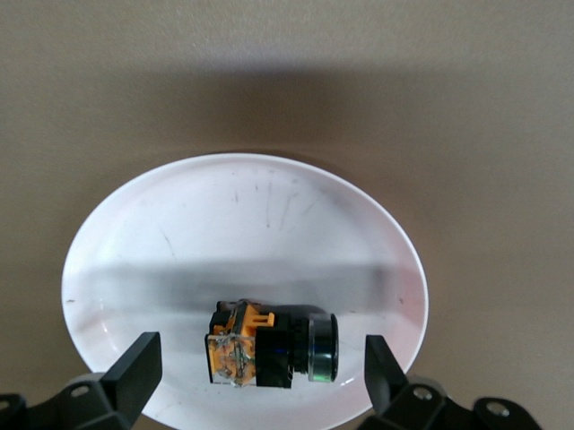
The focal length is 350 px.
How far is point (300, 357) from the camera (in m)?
0.17
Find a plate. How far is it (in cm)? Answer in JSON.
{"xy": [204, 230], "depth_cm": 17.5}
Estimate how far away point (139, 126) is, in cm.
15.5
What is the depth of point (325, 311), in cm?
19.6
